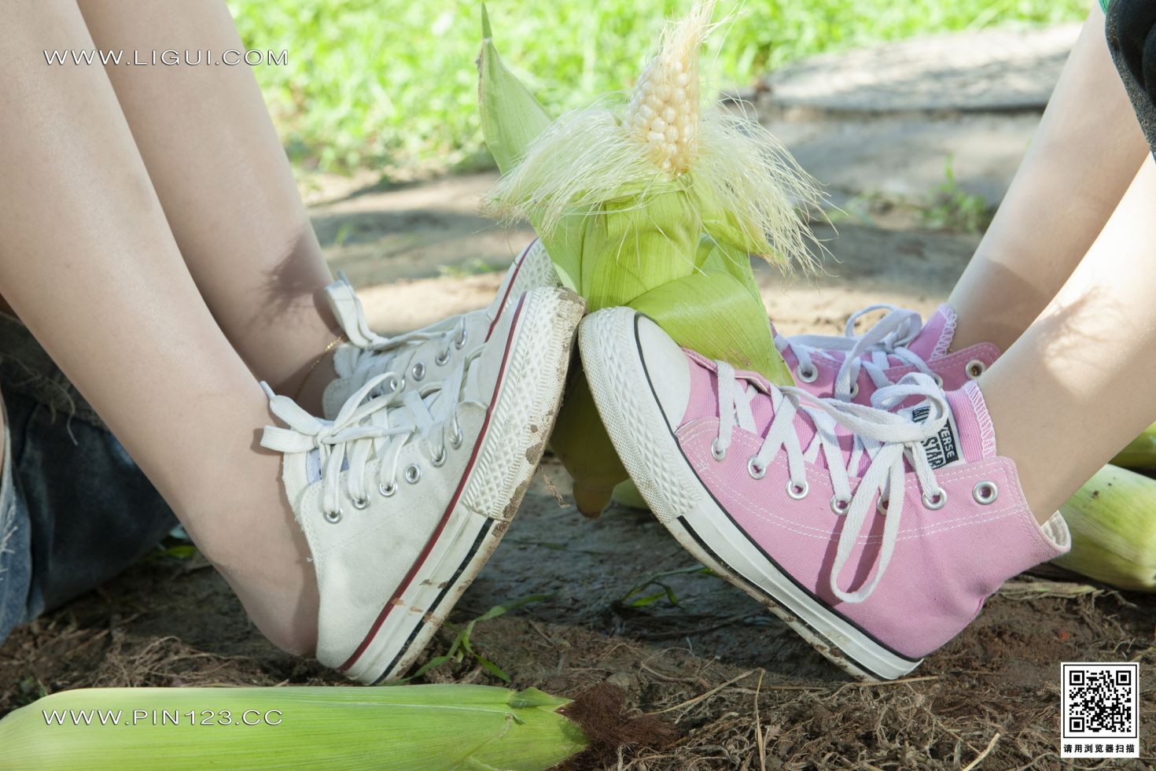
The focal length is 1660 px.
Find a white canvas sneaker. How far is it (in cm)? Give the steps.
Pixel: (421, 482)
Endpoints: (317, 655), (556, 288)
Apparent size = sqrt((556 - 317)^2 + (655 - 288)^2) = 438 px
Actual size: about 22.7 cm
Distance from the camera = focal length * actual size / apparent size = 1660 * 22.7 / 438 = 86.0 cm
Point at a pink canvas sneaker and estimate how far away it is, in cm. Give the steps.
Pixel: (822, 492)
Endpoints: (587, 374), (1003, 581)
Apparent size = sqrt((1003 - 587)^2 + (581 - 374)^2) = 465 px
Actual size: about 23.6 cm
Distance from the camera = focal length * actual size / apparent size = 1660 * 23.6 / 465 = 84.2 cm
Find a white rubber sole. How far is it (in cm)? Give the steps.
Pixel: (481, 483)
Endpoints: (384, 681), (575, 296)
Apparent size = sqrt((575 - 384)^2 + (681 - 296)^2) = 430 px
Actual size: about 21.7 cm
Distance from the camera = focal length * actual size / apparent size = 1660 * 21.7 / 430 = 83.8 cm
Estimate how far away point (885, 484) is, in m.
0.85
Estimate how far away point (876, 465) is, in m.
0.85
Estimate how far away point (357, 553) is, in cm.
86.3
